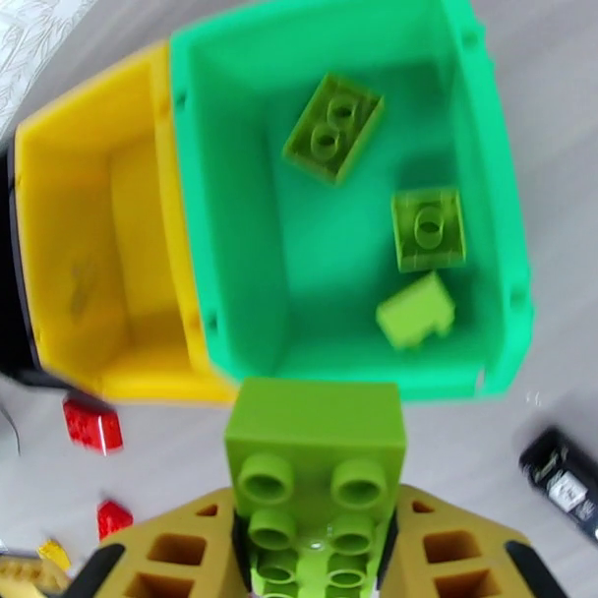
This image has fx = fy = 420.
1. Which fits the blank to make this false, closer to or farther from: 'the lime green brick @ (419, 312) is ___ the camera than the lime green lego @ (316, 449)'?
closer to
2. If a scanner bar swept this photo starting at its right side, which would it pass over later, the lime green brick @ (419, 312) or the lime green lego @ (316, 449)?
the lime green lego
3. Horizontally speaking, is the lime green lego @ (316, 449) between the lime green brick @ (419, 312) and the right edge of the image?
no
